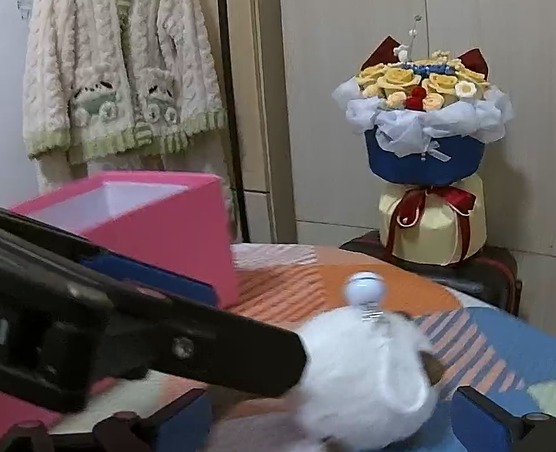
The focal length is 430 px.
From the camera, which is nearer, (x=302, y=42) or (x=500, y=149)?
(x=500, y=149)

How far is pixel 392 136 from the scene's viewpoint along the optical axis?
0.613 metres

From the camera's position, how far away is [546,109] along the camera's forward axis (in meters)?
0.699

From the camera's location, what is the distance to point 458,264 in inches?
28.17

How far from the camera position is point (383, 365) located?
0.181 meters

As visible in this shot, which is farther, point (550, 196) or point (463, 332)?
point (550, 196)

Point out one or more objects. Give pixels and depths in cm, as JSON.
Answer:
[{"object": "plush toy", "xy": [366, 387], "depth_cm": 17.7}, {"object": "spring", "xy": [372, 314], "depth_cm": 19.8}, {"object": "cardigan", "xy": [115, 57], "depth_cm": 101.9}, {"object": "bouquet", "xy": [422, 121], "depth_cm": 59.4}]

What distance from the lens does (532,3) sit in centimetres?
65.1

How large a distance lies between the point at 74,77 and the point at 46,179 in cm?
26.5

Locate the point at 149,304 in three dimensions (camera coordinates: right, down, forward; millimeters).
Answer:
(-27, 16, 89)

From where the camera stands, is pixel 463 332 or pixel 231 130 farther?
pixel 231 130

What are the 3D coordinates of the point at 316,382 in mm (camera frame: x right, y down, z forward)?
(16, 67, 181)

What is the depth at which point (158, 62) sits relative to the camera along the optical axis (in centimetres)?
112.6

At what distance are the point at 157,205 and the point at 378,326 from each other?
179 mm

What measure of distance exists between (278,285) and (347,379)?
236mm

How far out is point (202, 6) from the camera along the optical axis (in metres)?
1.192

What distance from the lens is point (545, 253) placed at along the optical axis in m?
0.770

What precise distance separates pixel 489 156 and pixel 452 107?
0.275 m
